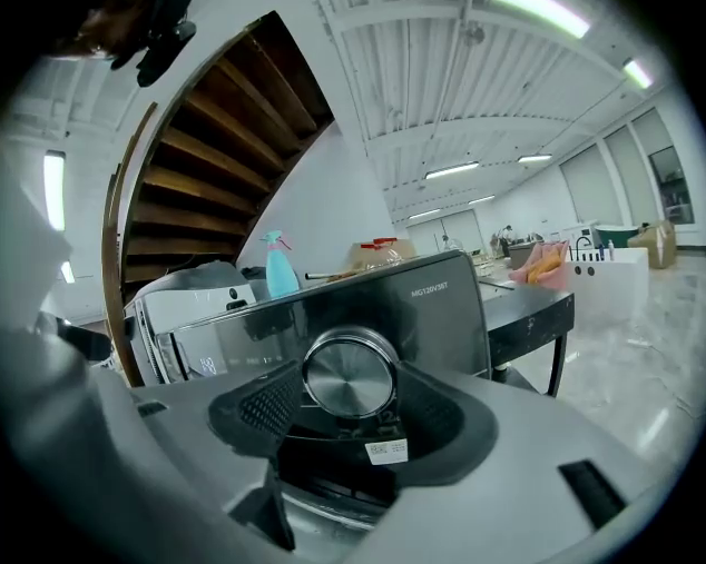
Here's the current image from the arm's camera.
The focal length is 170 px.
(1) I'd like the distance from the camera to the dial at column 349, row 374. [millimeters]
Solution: 90 mm
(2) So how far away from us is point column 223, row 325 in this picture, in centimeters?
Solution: 11.8 cm
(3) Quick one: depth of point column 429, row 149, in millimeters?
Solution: 2430 mm
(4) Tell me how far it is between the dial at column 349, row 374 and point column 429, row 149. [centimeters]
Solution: 371.9 cm
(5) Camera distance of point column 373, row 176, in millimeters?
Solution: 2101 mm
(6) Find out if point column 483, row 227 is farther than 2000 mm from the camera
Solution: yes
